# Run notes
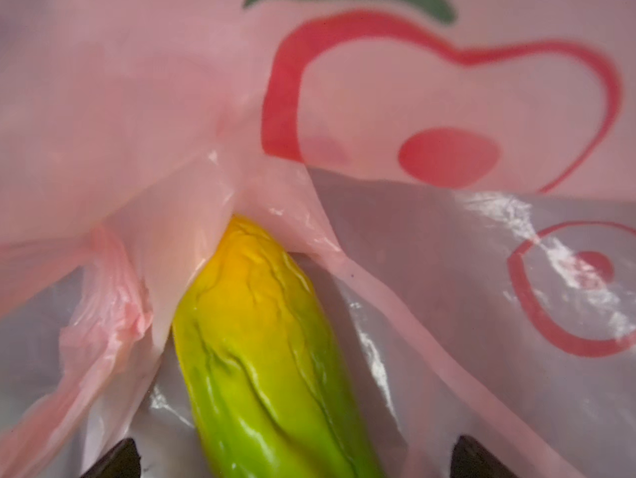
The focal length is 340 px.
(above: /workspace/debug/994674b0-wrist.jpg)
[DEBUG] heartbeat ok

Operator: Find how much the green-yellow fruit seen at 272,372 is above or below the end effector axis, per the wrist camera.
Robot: 1.9 centimeters up.
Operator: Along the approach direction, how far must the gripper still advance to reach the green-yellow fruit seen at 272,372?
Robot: 1.2 centimeters.
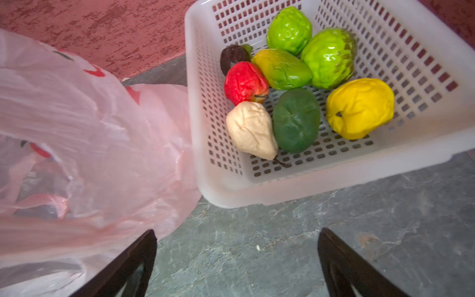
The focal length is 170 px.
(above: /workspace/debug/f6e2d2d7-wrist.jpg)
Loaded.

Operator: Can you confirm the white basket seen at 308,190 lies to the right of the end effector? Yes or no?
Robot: Yes.
